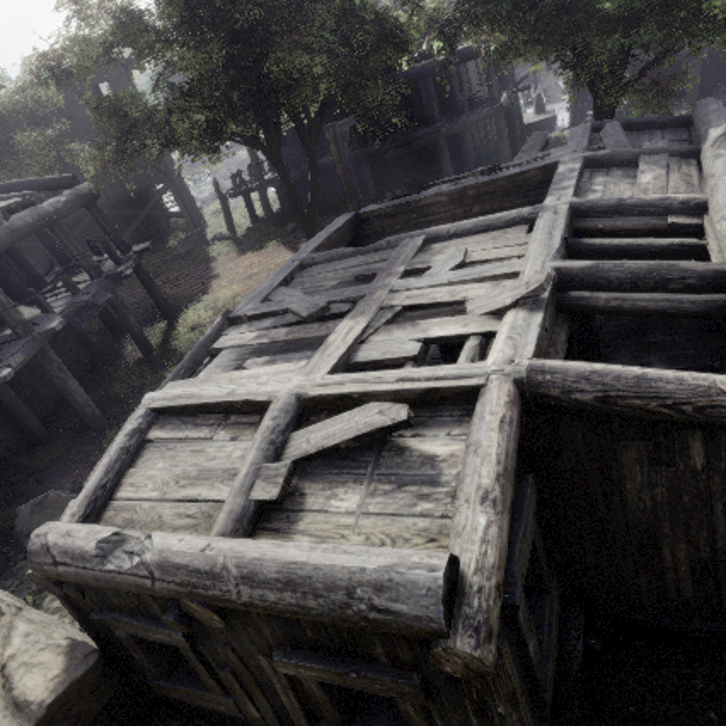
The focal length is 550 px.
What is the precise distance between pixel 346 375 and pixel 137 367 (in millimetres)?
12797

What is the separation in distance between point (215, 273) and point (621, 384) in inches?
860

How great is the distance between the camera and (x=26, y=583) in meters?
9.17

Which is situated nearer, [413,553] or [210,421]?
[413,553]

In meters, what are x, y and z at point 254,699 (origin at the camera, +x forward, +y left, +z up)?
(5.09, 1.08, -3.38)

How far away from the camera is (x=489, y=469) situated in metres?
4.16

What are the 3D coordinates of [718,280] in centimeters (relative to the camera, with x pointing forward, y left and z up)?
(597, -372, 83)

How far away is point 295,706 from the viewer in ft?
15.4

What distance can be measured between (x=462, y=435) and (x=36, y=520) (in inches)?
372

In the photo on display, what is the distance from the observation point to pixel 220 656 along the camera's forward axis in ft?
16.1

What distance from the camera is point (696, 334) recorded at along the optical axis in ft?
32.4

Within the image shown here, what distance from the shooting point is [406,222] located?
11840mm

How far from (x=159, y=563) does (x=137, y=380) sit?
12383 millimetres

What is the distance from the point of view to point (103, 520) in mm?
5741

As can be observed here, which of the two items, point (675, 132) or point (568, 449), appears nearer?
point (568, 449)

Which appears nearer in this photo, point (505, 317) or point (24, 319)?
point (505, 317)

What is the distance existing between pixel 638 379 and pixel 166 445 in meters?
5.00

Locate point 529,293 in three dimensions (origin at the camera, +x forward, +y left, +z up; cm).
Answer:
(586, -173, 69)

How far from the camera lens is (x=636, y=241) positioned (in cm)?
736

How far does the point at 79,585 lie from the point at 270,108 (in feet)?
57.8

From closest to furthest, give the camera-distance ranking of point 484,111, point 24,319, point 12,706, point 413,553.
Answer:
point 413,553, point 12,706, point 24,319, point 484,111

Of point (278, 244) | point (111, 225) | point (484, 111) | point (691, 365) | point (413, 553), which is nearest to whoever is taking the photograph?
point (413, 553)

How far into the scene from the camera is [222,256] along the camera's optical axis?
26337 mm
